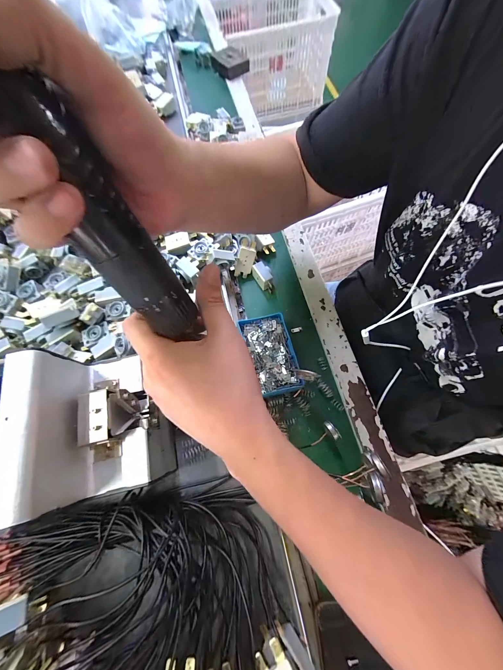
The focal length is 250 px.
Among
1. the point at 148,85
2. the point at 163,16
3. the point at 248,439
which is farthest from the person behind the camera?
the point at 163,16

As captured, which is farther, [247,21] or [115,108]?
[247,21]

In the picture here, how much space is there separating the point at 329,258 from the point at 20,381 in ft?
2.915

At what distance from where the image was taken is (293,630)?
0.223 meters

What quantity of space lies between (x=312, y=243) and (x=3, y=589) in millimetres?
849

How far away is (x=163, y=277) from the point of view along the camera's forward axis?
154 millimetres

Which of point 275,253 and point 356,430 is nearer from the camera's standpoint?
point 356,430

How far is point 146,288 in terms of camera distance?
143mm

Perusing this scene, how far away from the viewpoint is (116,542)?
0.818ft

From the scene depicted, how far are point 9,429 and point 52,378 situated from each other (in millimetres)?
59

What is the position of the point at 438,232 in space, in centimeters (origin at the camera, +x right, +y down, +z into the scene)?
(17.3, -9.4, 23.2)

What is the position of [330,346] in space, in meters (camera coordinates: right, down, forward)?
(0.119, 0.018, 0.377)

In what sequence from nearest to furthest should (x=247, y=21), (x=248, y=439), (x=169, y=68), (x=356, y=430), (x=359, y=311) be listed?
(x=248, y=439)
(x=356, y=430)
(x=359, y=311)
(x=169, y=68)
(x=247, y=21)

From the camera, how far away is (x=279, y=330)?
36.6 cm

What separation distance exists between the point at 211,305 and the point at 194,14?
1088 mm

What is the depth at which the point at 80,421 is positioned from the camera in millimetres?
222

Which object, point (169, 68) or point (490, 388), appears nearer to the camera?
point (490, 388)

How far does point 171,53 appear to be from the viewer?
63.0cm

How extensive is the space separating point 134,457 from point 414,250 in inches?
13.51

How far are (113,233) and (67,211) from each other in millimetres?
21

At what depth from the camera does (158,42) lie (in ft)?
1.980

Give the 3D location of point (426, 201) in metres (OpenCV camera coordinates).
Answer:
(0.165, -0.125, 0.237)

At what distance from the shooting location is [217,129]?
0.509 meters
